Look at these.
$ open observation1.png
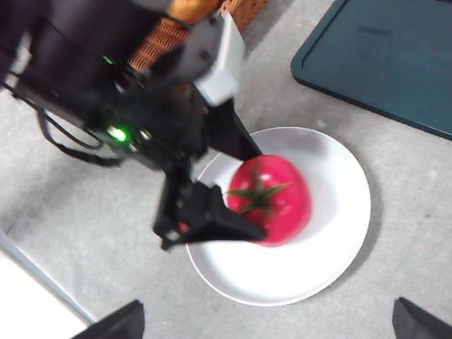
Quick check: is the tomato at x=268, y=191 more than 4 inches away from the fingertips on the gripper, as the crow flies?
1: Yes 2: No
1: Yes

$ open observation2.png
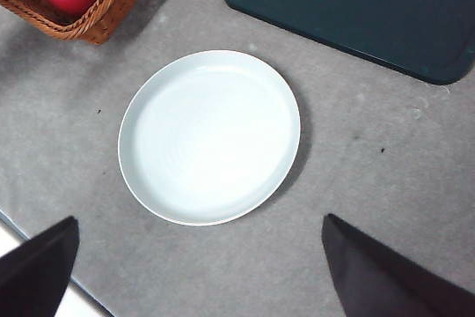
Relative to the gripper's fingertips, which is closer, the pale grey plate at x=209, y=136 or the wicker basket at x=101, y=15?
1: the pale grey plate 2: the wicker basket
1: the pale grey plate

